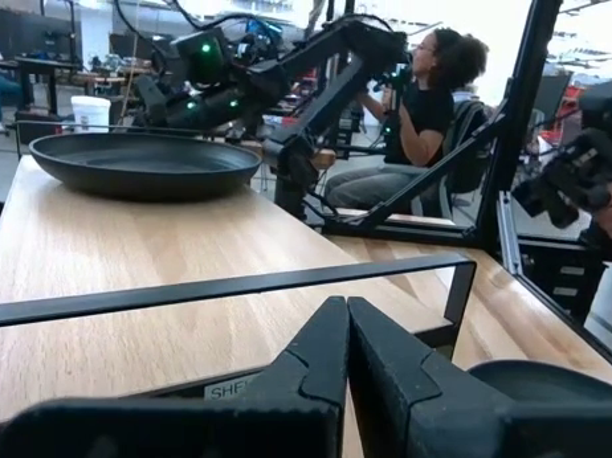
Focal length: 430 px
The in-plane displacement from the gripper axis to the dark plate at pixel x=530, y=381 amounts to 192 millimeters right and 201 millimeters down.
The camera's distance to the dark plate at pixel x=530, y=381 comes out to 395 millimeters.
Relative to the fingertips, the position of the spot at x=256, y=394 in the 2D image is lower.
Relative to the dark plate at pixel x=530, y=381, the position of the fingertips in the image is higher.
